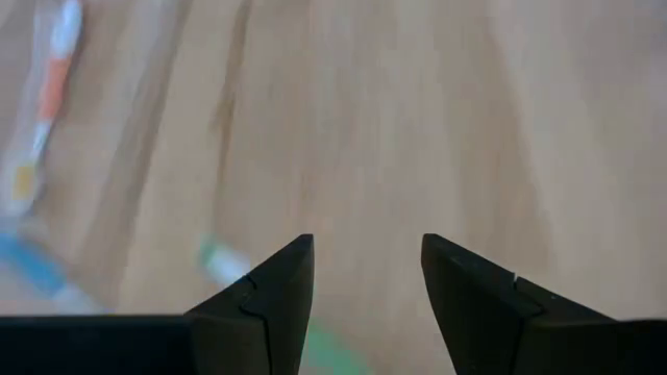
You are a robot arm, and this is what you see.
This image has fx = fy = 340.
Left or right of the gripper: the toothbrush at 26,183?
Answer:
left
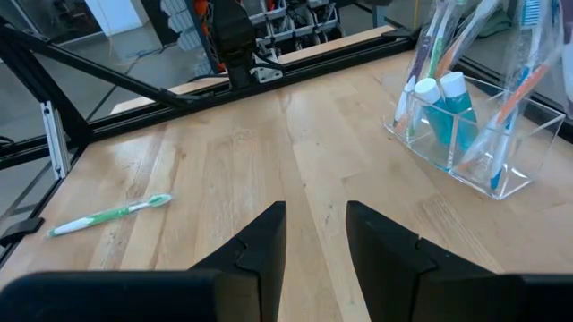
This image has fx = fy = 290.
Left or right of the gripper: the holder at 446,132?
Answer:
right
